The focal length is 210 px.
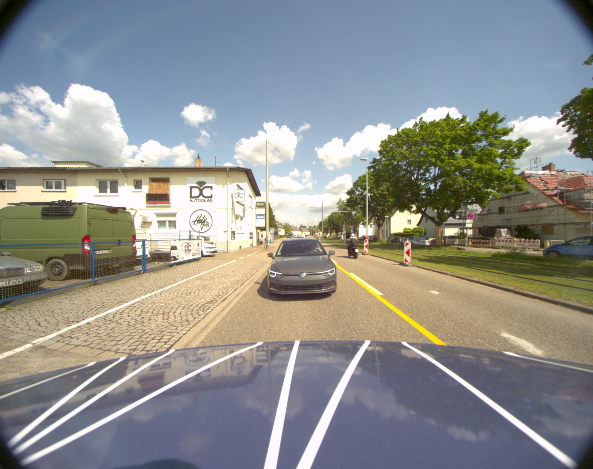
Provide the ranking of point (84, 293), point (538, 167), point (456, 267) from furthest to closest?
point (538, 167)
point (456, 267)
point (84, 293)

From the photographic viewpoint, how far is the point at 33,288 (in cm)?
511

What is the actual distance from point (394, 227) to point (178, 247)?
59.8 metres

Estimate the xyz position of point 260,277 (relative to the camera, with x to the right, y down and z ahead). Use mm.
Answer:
(-1515, 1655, 8551)

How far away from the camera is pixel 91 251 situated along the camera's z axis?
687 centimetres

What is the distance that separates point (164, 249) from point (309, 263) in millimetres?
11035

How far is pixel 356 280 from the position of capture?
7.23m

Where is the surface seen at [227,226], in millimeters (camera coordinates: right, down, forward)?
(-6076, -872, 17934)

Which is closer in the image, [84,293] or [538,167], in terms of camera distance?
[84,293]

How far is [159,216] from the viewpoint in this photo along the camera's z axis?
18.1 meters

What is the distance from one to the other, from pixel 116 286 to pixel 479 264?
54.7 ft

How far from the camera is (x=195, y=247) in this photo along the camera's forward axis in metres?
11.8

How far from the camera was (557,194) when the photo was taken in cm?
2425

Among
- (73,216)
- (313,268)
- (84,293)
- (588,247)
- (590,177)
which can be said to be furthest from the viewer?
(590,177)

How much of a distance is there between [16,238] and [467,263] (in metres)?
19.8

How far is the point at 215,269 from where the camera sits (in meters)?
9.81

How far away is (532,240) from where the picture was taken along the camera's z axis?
20.5 meters

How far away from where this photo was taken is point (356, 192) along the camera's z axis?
42.4 m

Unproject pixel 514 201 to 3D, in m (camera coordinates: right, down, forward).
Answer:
(29.28, -4.75, 28.09)

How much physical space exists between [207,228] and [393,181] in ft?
64.8

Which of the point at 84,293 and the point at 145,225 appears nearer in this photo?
the point at 84,293

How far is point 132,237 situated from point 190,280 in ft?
10.8

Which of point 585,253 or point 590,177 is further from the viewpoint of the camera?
point 590,177
